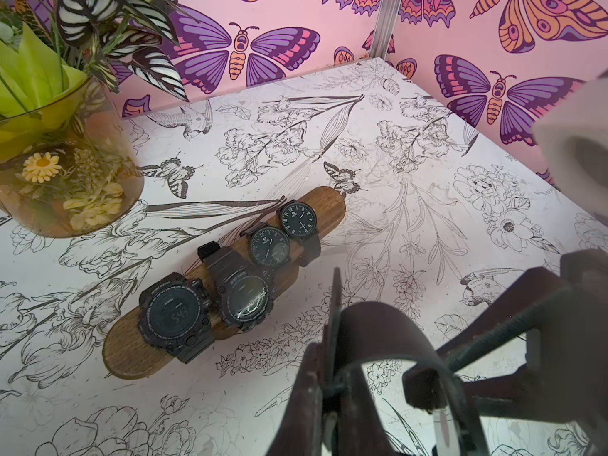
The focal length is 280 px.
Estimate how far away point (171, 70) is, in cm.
31.3
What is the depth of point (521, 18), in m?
0.511
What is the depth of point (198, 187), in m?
0.422
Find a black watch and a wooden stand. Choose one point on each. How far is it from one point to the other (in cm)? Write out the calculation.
Black watch: at (175, 326), depth ≈ 22.0 cm
Wooden stand: at (133, 359), depth ≈ 21.4 cm
Difference across the image ≈ 3.5 cm
Depth difference = 22.0 - 21.4 = 0.6 cm
Total distance = √(difference across the image² + depth difference²) = √(3.5² + 0.6²) = 3.6 cm
